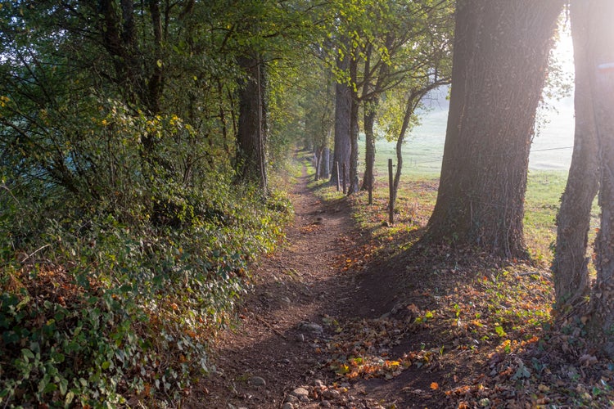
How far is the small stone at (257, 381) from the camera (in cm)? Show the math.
Endpoints: (247, 380), (266, 382)
True span ≈ 20.3 cm
Apparent span = √((266 - 247)² + (382 - 380)²) = 19 px
Focal length ≈ 440 px
Depth = focal length × true span / apparent span = 440 × 20.3 / 19 = 470.1 cm
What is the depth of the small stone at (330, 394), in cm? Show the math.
Endpoints: (322, 394), (340, 394)
True span ≈ 18.9 cm
Apparent span = 340 - 322 = 18 px
Depth = focal length × true span / apparent span = 440 × 18.9 / 18 = 462.0 cm
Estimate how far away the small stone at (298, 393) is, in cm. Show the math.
Endpoints: (293, 390), (308, 396)
True span ≈ 17.3 cm
Apparent span = √((308 - 293)² + (396 - 390)²) = 16 px
Depth = focal length × true span / apparent span = 440 × 17.3 / 16 = 475.8 cm
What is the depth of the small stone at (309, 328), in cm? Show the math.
Endpoints: (300, 324), (323, 331)
True span ≈ 36.1 cm
Apparent span = √((323 - 300)² + (331 - 324)²) = 24 px
Depth = focal length × true span / apparent span = 440 × 36.1 / 24 = 661.8 cm
